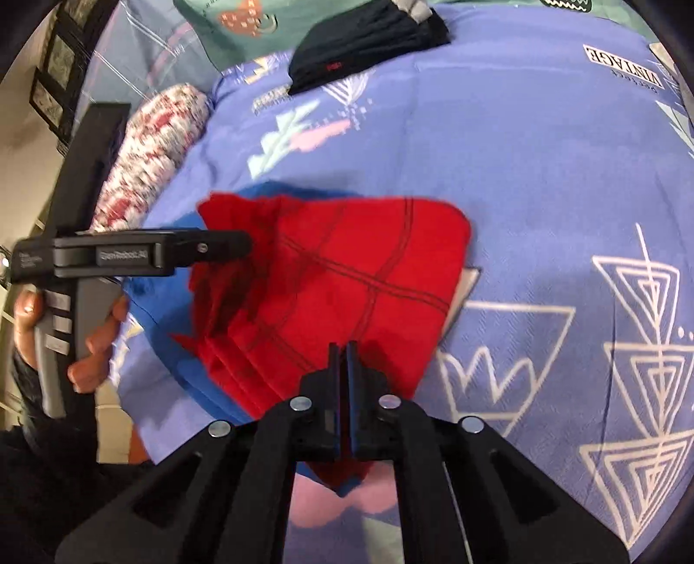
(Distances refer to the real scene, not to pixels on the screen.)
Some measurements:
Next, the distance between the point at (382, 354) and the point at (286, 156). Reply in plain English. Straight line: 28.0 centimeters.
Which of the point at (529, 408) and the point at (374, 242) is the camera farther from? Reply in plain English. The point at (374, 242) is deeper.
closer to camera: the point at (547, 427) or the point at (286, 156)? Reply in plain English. The nearer one is the point at (547, 427).
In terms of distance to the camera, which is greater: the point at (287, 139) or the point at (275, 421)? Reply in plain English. My answer is the point at (287, 139).
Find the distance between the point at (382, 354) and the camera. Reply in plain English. The point at (382, 354) sits about 12.3 centimeters away.
